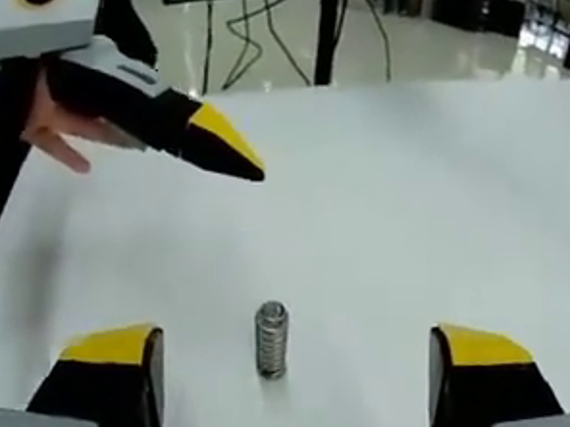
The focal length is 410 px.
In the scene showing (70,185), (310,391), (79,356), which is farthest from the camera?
(70,185)

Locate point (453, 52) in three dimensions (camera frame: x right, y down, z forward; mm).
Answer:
(1551, -1424, 3287)

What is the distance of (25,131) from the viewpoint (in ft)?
0.75

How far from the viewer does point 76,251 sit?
0.28 m

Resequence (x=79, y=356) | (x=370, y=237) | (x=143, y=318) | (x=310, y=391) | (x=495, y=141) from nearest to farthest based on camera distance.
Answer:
(x=79, y=356) → (x=310, y=391) → (x=143, y=318) → (x=370, y=237) → (x=495, y=141)

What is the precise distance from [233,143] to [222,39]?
3.06m

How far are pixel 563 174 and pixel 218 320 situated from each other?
0.40 meters

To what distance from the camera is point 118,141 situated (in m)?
0.24

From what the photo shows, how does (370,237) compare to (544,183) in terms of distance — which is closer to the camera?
(370,237)

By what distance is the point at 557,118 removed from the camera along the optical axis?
20.42 inches

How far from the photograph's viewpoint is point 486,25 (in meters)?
3.94

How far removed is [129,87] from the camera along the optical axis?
7.87 inches

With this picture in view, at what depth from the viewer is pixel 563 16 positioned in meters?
3.50

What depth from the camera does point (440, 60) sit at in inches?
119.66

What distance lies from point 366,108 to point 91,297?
0.39 metres

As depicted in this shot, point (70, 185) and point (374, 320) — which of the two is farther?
point (70, 185)

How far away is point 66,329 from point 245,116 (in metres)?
0.32

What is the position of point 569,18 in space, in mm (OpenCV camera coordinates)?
(3282, -2093, 3430)

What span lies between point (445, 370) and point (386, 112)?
44.8 centimetres

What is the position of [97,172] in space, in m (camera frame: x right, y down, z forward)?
(-0.181, -0.036, 0.364)

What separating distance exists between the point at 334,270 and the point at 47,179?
0.921 ft

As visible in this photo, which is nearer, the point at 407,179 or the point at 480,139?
the point at 407,179

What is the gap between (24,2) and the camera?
14.6 cm
